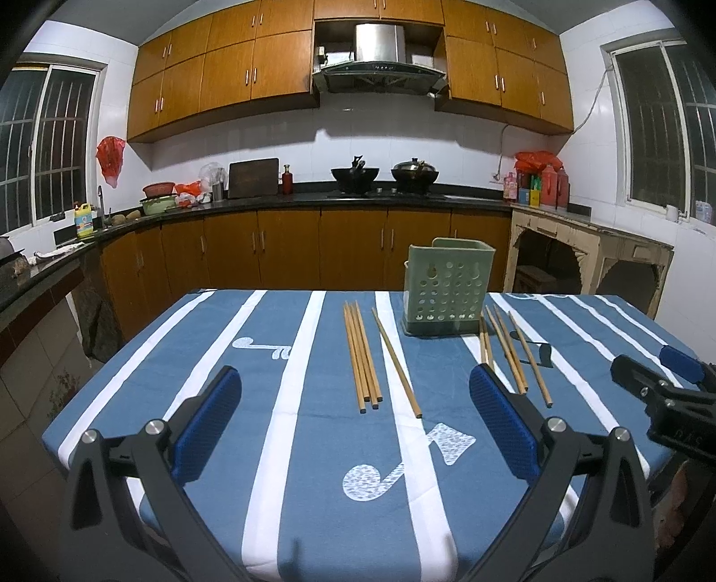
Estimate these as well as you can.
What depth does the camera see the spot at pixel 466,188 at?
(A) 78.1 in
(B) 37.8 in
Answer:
A
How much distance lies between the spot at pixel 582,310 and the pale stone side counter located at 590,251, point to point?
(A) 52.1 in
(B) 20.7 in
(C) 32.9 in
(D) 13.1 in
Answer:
B
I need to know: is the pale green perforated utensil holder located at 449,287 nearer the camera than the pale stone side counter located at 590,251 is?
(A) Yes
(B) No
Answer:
A
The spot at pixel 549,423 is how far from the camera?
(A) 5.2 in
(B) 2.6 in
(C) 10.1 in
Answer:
B
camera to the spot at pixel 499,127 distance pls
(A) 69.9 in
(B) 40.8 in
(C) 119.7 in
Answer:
A
